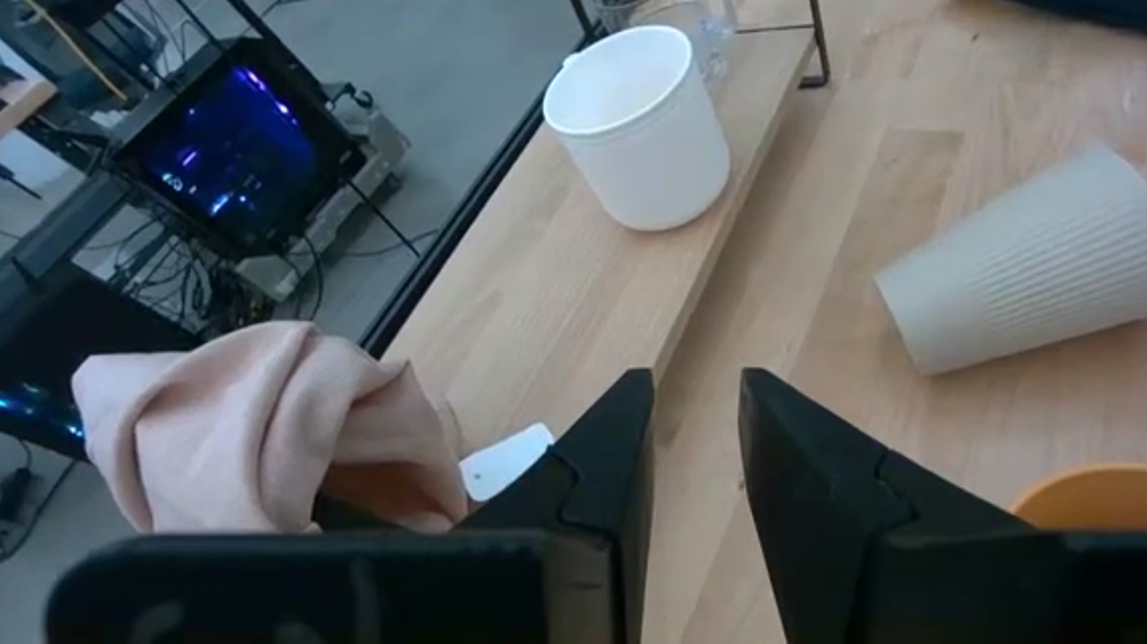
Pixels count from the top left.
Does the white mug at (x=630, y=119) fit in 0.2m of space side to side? Yes.
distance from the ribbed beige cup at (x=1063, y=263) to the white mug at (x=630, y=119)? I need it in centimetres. About 20.0cm.
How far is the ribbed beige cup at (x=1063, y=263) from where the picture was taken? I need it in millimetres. About 264mm.
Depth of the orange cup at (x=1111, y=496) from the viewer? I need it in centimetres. About 18.5cm.
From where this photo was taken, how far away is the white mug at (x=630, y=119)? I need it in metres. About 0.318m.
